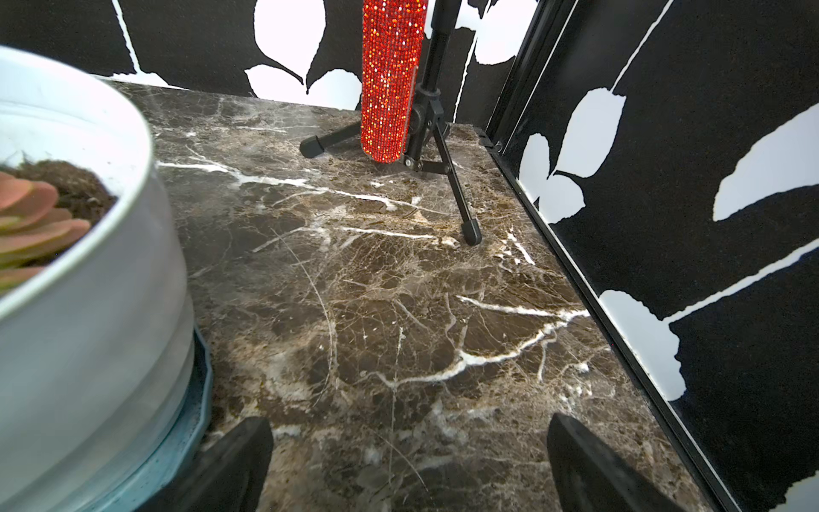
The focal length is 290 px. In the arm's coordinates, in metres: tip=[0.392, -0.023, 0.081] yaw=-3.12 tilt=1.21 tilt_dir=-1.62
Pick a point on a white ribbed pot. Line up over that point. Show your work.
White ribbed pot: at (98, 322)
Going straight down, the gripper lands at: (382, 468)
Error right in the image ~ -0.078 m
Error up in the image ~ 0.007 m
Image right, in the arm's axes = (cos(yaw), sin(yaw)) = (cos(-3.12), sin(-3.12)) = (-1.000, -0.022)
Image up, in the arm's axes = (-sin(yaw), cos(yaw)) = (0.022, -1.000)
Move = error right * image right + error up * image up = -0.078 * (-1.000, -0.022) + 0.007 * (0.022, -1.000) = (0.078, -0.005) m
Target = tip + move = (0.392, -0.023) + (0.078, -0.005) = (0.470, -0.028) m
Length of the move = sqrt(0.078**2 + (-0.005)**2) = 0.078 m
Already lined up (within 0.02 m)? 0.078 >= 0.02, so no
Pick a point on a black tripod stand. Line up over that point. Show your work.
Black tripod stand: at (428, 125)
Going straight down, the gripper lands at: (382, 468)
Error right in the image ~ 0.018 m
Error up in the image ~ 0.235 m
Image right, in the arm's axes = (cos(yaw), sin(yaw)) = (cos(-3.12), sin(-3.12)) = (-1.000, -0.022)
Image up, in the arm's axes = (-sin(yaw), cos(yaw)) = (0.022, -1.000)
Move = error right * image right + error up * image up = 0.018 * (-1.000, -0.022) + 0.235 * (0.022, -1.000) = (-0.013, -0.235) m
Target = tip + move = (0.392, -0.023) + (-0.013, -0.235) = (0.379, -0.258) m
Length of the move = sqrt((-0.013)**2 + (-0.235)**2) = 0.235 m
Already lined up (within 0.02 m)? 0.235 >= 0.02, so no
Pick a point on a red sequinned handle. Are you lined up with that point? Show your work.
Red sequinned handle: at (393, 18)
Going straight down, the gripper lands at: (382, 468)
Error right in the image ~ -0.022 m (measured in the arm's xy plane; from this camera angle, the point appears right of the landing spot)
Error up in the image ~ 0.180 m
Image right, in the arm's axes = (cos(yaw), sin(yaw)) = (cos(-3.12), sin(-3.12)) = (-1.000, -0.022)
Image up, in the arm's axes = (-sin(yaw), cos(yaw)) = (0.022, -1.000)
Move = error right * image right + error up * image up = -0.022 * (-1.000, -0.022) + 0.180 * (0.022, -1.000) = (0.026, -0.180) m
Target = tip + move = (0.392, -0.023) + (0.026, -0.180) = (0.418, -0.203) m
Length of the move = sqrt(0.026**2 + (-0.180)**2) = 0.182 m
Lined up (within 0.02 m)? 0.182 >= 0.02, so no
